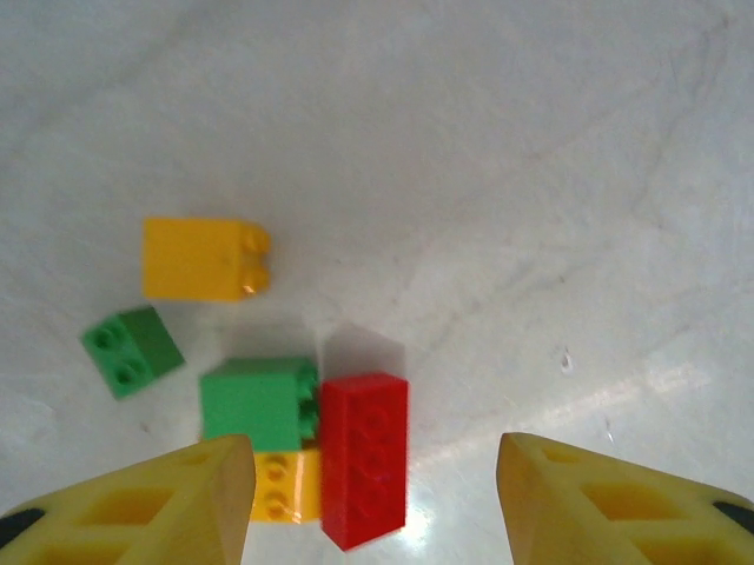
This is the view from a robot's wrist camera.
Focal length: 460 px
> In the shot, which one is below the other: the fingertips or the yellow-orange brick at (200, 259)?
the fingertips
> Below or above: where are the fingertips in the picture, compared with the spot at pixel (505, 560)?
above
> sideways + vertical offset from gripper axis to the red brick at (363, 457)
3 mm left, 71 mm down
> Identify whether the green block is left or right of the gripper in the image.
left
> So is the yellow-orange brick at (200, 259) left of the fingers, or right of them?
left
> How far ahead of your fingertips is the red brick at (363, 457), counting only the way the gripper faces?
67 mm
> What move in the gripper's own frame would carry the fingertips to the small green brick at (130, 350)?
96 mm left, 31 mm down, 85 mm forward
